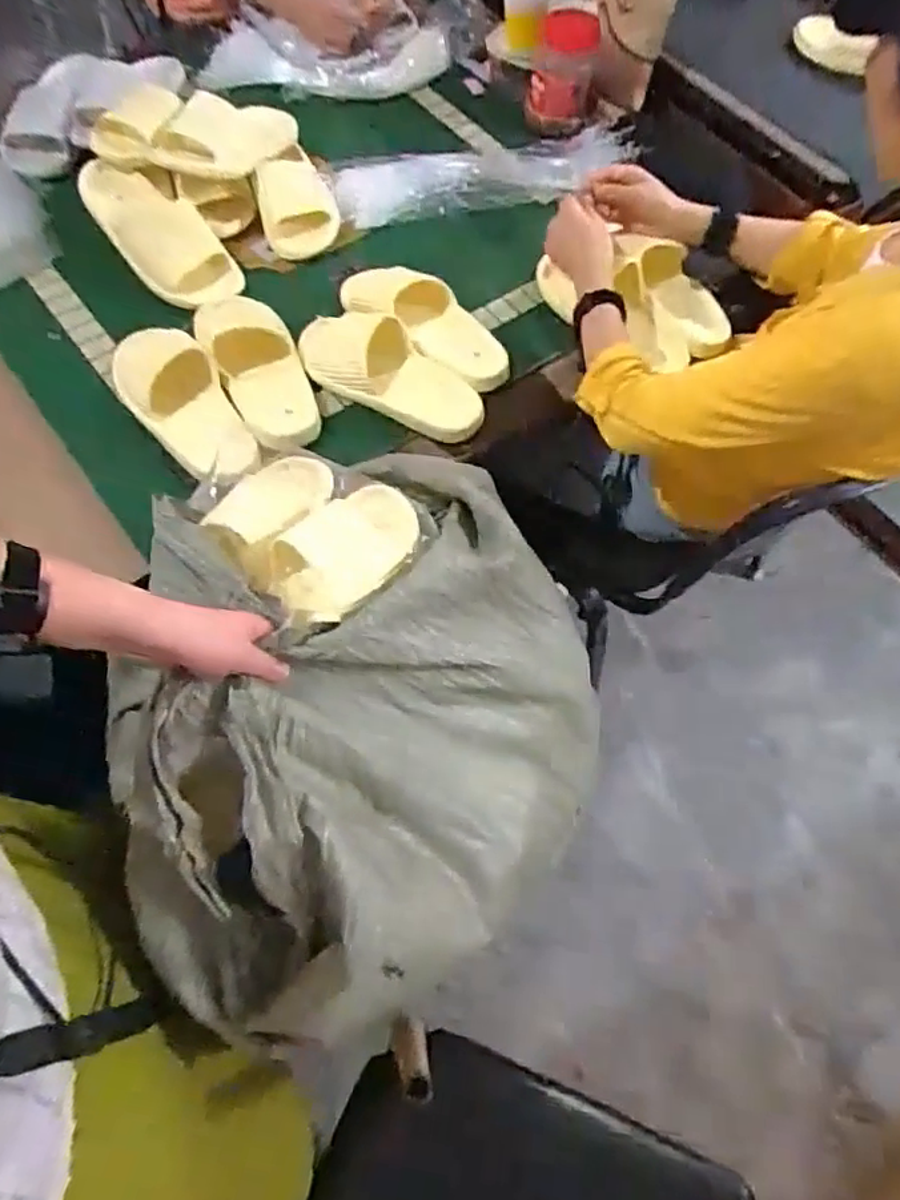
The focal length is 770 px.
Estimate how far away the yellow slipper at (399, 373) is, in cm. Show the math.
Edges: (302, 331), (484, 416)
True span across the line of sight ≈ 23.8 cm
Span in pixels = √((484 − 302)² + (416 − 331)²) = 201 px
Distance = focal length × true span / span in pixels = 770 × 23.8 / 201 = 91.2 cm
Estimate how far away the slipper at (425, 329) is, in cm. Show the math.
Edges: (349, 277), (509, 376)
True span across the line of sight ≈ 23.1 cm
Span in pixels = √((509 − 349)² + (376 − 277)²) = 188 px
Distance = focal length × true span / span in pixels = 770 × 23.1 / 188 = 94.6 cm
